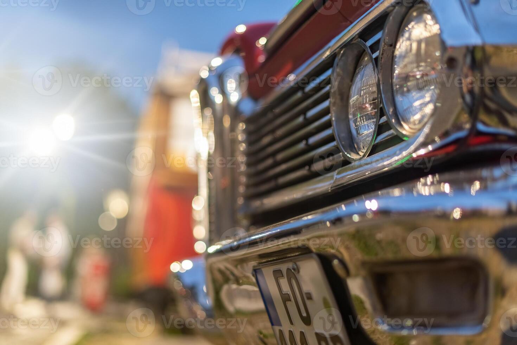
[request] farther from camera: the chrome headlight bezel at [343, 97] or the headlight lens at [417, 69]? Answer in a sentence.
[reply] Given the chrome headlight bezel at [343, 97] and the headlight lens at [417, 69], the farther one from the lens is the chrome headlight bezel.
[request] Please give distance of the chrome headlight bezel at [343, 97] from the headlight lens at [417, 69]. Answer in a sentence.
[reply] The chrome headlight bezel at [343, 97] and the headlight lens at [417, 69] sit about 7.7 inches from each other.
[request] Length of the chrome headlight bezel at [343, 97] (longest side)? Answer in a sentence.
[reply] Along its longest axis, the chrome headlight bezel at [343, 97] measures 6.4 inches.
